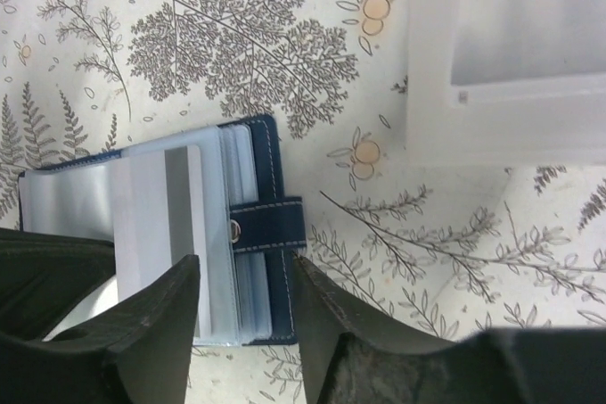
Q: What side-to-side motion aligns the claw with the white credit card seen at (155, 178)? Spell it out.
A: Left: four centimetres
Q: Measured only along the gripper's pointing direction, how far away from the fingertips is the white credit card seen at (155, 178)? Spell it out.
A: Five centimetres
